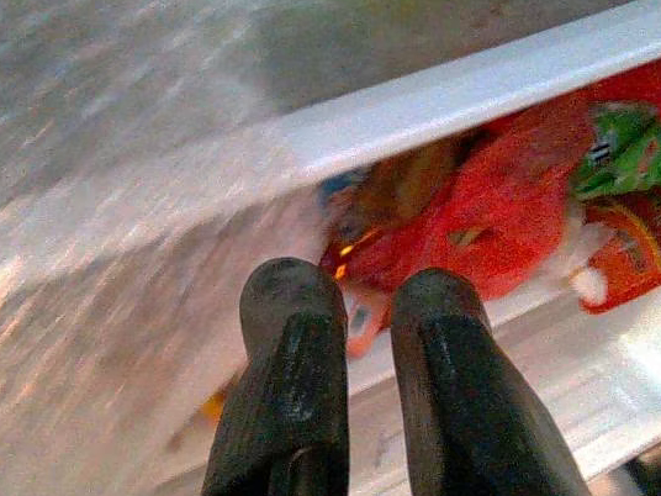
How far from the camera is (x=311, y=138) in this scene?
6.95 inches

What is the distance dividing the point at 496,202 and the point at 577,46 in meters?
0.124

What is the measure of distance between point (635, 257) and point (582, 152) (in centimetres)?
10.4

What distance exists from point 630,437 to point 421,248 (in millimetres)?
416

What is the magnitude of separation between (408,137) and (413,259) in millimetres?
153

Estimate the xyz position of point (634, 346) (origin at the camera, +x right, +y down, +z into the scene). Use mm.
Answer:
(371, 120, 598)

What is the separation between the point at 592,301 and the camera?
35.8cm

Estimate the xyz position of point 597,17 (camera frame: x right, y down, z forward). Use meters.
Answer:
(0.114, -0.098, 0.213)

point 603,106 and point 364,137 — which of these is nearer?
point 364,137

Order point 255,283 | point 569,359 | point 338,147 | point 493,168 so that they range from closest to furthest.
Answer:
point 255,283
point 338,147
point 493,168
point 569,359

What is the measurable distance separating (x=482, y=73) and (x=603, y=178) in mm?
170

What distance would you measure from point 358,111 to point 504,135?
14.9cm

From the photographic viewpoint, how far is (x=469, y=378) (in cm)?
6.4

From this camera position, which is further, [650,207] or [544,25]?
[650,207]

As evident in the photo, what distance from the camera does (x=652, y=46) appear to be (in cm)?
21.4

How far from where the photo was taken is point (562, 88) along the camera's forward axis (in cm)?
21.0

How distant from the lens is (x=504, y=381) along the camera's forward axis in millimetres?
64

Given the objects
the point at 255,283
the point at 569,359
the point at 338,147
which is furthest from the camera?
the point at 569,359

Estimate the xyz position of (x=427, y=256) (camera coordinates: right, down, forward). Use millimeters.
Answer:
(64, 5, 330)

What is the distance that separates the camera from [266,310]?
8.7cm

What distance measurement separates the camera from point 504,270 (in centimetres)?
32.7

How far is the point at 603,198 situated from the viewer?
361 millimetres

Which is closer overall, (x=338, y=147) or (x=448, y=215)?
(x=338, y=147)
